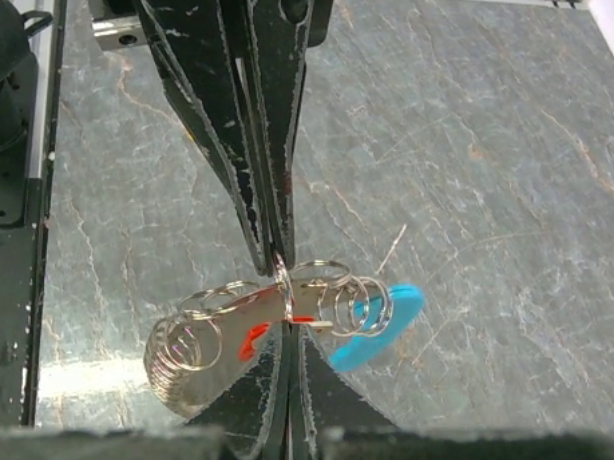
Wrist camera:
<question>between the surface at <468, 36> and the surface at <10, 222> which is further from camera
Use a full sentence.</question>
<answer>Of the surface at <468, 36> and the surface at <10, 222>, the one farther from the camera is the surface at <468, 36>.</answer>
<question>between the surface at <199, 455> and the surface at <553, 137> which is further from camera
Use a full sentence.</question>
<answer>Of the surface at <199, 455> and the surface at <553, 137>, the one farther from the camera is the surface at <553, 137>.</answer>
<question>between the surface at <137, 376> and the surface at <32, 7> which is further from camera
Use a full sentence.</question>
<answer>Of the surface at <137, 376> and the surface at <32, 7>, the one farther from the camera is the surface at <32, 7>.</answer>
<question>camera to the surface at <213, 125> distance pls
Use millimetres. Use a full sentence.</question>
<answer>The distance between the camera and the surface at <213, 125> comes out to 139 mm.</answer>
